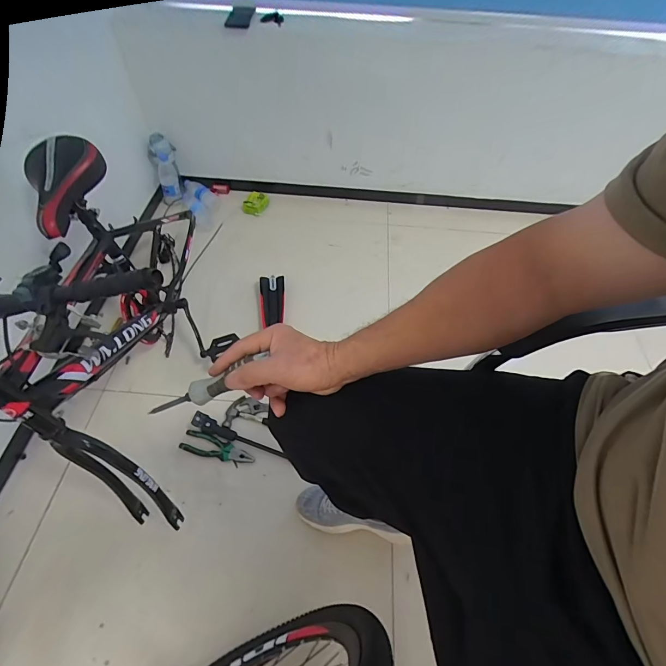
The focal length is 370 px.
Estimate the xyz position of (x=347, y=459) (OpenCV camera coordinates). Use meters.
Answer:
(0.017, 0.149, 0.435)

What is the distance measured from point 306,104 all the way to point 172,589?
128.8 centimetres

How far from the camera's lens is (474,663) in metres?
0.329

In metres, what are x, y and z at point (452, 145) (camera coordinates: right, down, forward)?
(0.364, -0.574, 1.130)

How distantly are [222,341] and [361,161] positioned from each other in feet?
2.642

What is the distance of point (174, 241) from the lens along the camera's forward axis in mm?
1261

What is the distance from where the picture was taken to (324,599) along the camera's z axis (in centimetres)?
82.8

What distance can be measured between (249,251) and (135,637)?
1097 millimetres

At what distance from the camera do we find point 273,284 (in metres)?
1.214

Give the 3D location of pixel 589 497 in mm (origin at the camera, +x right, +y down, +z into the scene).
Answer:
(202, 129, 291)

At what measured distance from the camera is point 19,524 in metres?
0.814

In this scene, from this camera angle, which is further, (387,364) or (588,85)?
(588,85)

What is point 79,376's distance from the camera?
2.149ft

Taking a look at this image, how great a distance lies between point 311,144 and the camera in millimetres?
1307

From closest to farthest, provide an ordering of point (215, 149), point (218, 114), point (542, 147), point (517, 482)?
1. point (517, 482)
2. point (542, 147)
3. point (218, 114)
4. point (215, 149)

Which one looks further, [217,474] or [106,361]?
[217,474]

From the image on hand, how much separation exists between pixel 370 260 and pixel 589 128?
747mm

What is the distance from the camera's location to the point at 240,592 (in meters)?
0.803

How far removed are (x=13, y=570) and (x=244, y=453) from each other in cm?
50.1

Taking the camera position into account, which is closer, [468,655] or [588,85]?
[468,655]

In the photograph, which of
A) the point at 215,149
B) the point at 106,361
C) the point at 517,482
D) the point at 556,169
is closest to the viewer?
the point at 517,482

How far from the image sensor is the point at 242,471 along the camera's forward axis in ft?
2.950

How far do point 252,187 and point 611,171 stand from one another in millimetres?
1248
